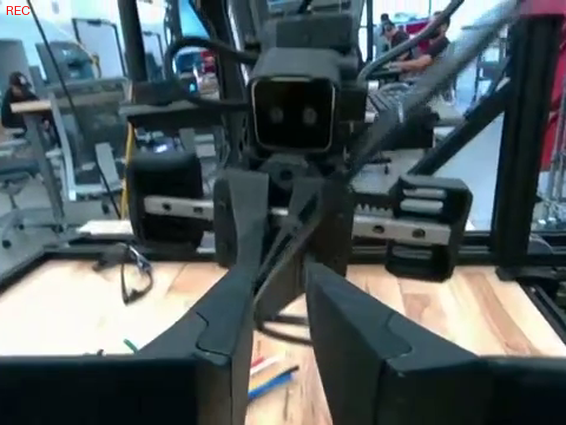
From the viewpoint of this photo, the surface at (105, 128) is 84.2 inches away.
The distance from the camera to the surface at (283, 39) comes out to 9.3 inches.
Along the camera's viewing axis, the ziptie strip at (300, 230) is 7.6 inches out.
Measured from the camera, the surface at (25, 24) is 141.5 inches away.
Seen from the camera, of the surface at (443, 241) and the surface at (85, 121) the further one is the surface at (85, 121).
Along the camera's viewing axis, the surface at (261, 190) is 8.2 inches out.
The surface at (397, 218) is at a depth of 8.9 inches.
